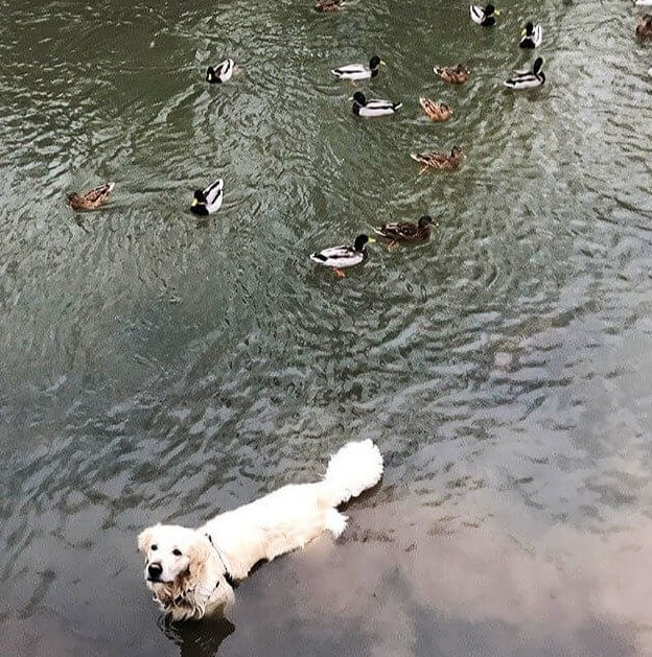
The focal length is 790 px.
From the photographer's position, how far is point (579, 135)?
14.6 metres

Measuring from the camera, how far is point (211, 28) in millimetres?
18996

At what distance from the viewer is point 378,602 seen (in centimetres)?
795

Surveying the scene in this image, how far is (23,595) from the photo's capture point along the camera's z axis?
26.4ft

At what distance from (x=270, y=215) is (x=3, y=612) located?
753 cm

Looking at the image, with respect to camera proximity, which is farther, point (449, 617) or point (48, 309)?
point (48, 309)

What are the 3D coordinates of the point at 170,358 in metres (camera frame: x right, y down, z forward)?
(-2.10, 0.41, 10.63)

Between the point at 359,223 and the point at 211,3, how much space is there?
10.2 m

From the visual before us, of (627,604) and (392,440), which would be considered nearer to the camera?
(627,604)

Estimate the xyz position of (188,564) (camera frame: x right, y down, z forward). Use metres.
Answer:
(-1.26, 2.17, 7.21)

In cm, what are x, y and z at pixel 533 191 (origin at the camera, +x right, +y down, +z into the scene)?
(350, -231, 1330)

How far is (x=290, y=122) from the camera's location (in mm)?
15495

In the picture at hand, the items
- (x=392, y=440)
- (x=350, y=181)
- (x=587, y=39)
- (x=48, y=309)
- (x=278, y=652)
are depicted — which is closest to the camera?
(x=278, y=652)

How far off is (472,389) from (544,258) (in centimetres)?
299

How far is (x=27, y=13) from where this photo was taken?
20.1m

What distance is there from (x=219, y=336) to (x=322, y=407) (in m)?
1.97

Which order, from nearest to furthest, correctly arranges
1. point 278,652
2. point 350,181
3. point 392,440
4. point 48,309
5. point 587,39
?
point 278,652 → point 392,440 → point 48,309 → point 350,181 → point 587,39

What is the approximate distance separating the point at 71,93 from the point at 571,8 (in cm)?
1183

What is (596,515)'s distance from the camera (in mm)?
8616

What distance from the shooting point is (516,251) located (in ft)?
39.8

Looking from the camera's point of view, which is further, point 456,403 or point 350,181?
point 350,181

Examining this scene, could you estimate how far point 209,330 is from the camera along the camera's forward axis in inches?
436

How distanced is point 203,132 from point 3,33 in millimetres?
7517
